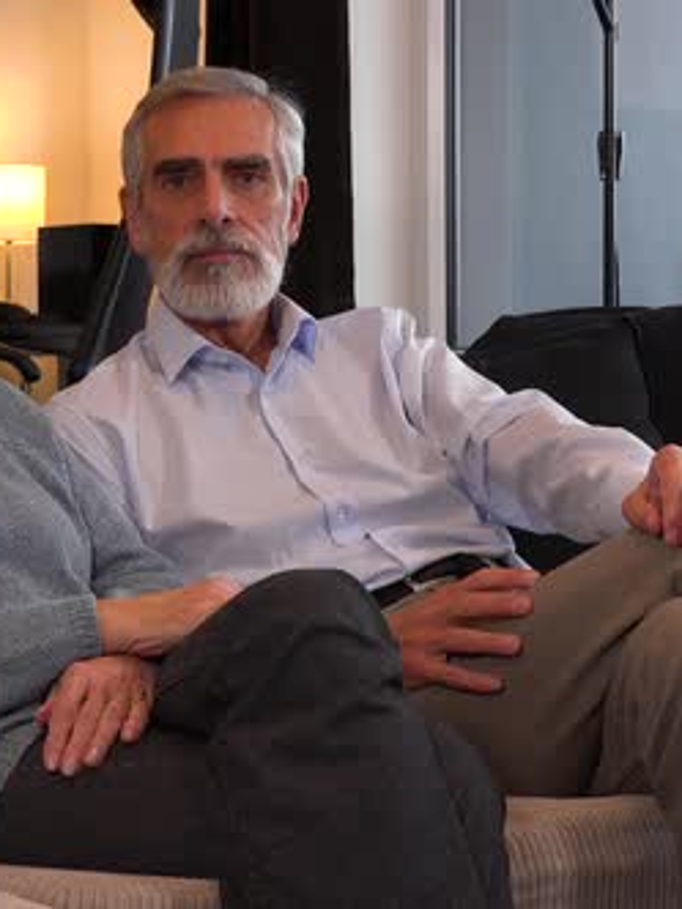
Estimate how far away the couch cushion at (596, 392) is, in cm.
292.4
